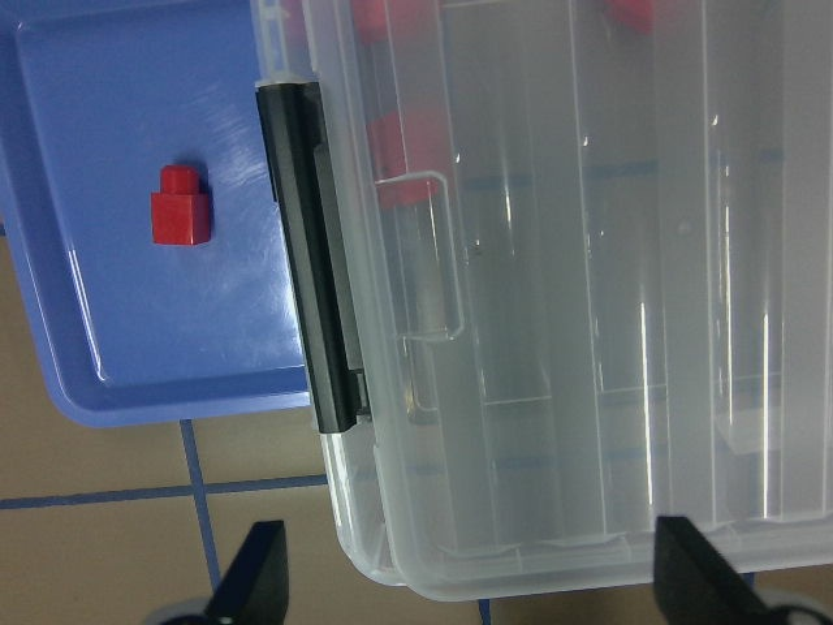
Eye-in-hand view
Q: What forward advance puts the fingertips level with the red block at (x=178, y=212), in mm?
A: About 293 millimetres, forward only.
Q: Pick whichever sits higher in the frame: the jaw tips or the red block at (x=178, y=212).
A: In the frame, the red block at (x=178, y=212) appears higher than the jaw tips.
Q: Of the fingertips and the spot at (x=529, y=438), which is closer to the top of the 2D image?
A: The spot at (x=529, y=438) is closer to the top edge than the fingertips.
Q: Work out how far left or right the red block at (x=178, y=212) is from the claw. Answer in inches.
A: 7.5 inches left or so.
